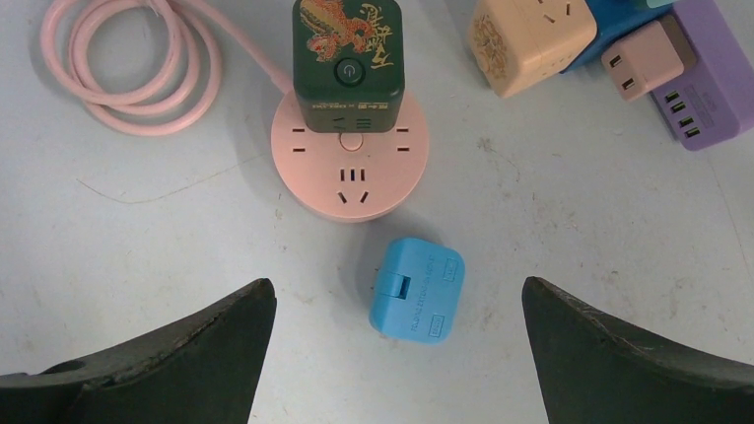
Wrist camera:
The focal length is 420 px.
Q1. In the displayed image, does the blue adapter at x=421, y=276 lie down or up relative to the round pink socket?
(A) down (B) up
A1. (A) down

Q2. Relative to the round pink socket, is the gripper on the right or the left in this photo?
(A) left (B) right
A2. (B) right

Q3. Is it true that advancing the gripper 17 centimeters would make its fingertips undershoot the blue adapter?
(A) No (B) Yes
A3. (A) No

